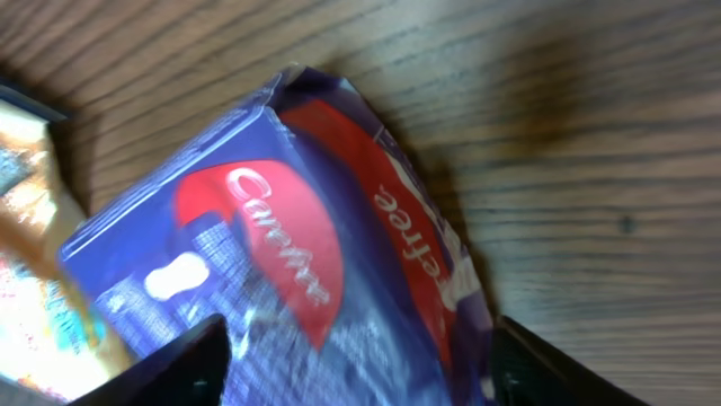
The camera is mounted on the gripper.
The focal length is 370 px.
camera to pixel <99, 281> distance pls Around 12.4 cm.
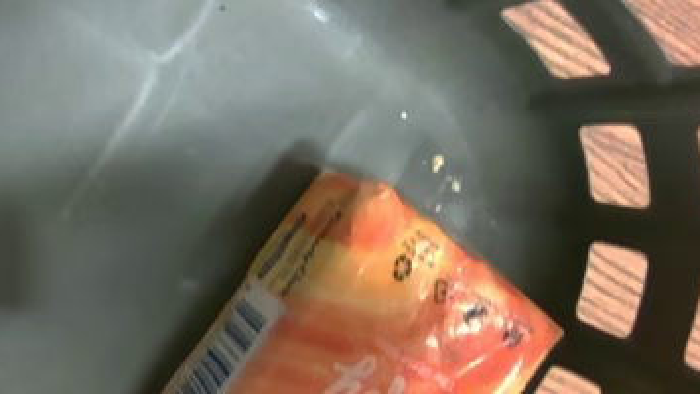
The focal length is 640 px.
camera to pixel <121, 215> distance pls Around 12.8 cm.
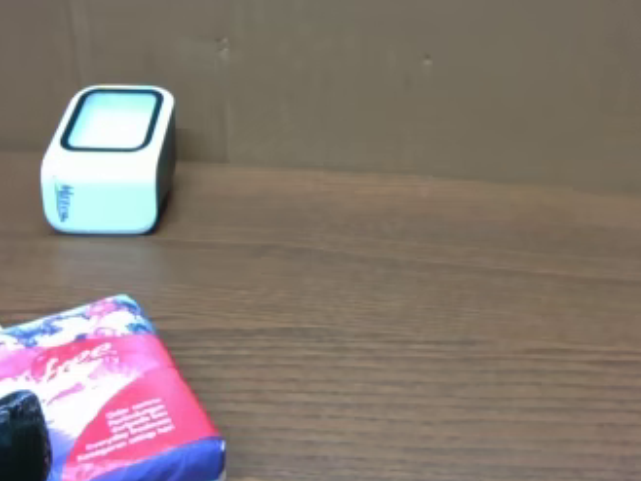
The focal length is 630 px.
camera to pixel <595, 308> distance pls Around 44.1 cm.
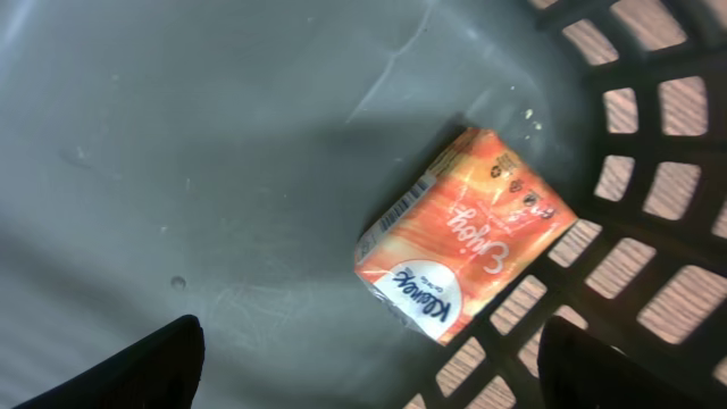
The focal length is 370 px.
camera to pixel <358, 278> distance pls Around 18.4 cm.
